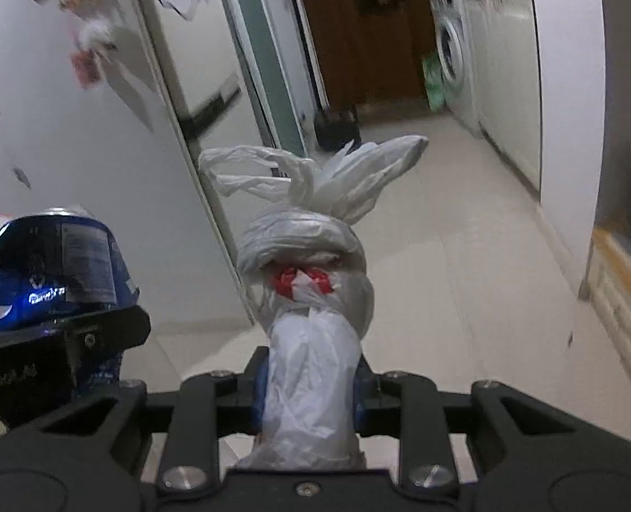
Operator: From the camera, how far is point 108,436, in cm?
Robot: Roughly 6.5 centimetres.
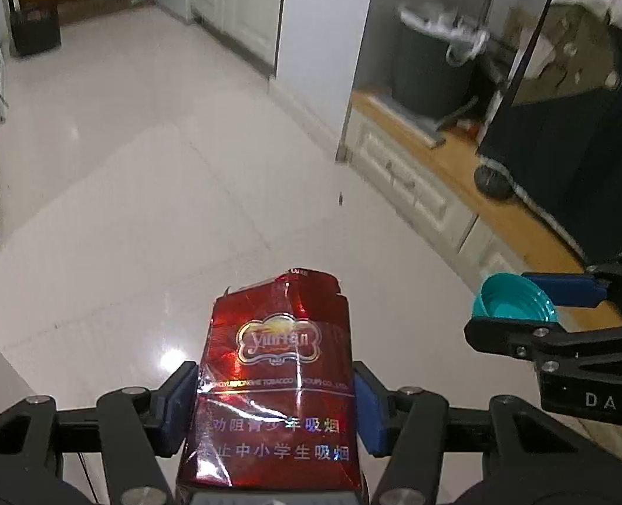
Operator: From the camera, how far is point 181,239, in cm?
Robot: Roughly 108.8 centimetres.
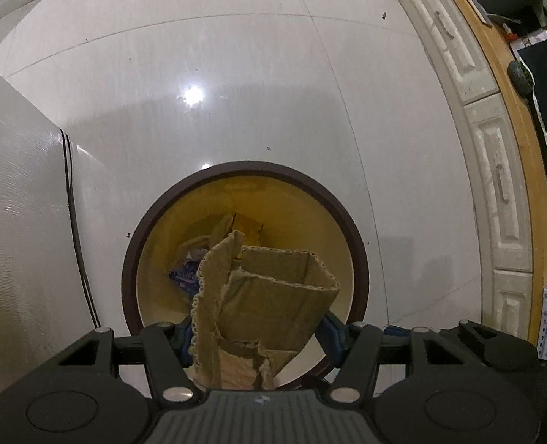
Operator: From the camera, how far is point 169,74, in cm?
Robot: Roughly 50.0 centimetres.
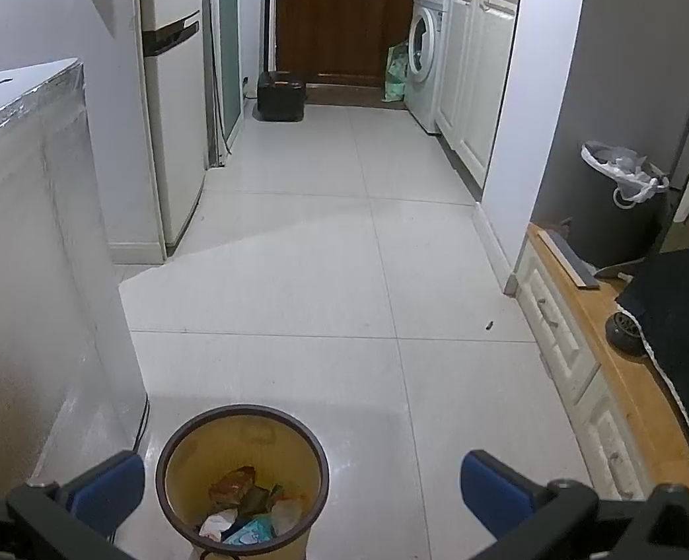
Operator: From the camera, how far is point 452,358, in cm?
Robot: Roughly 124.1 centimetres.
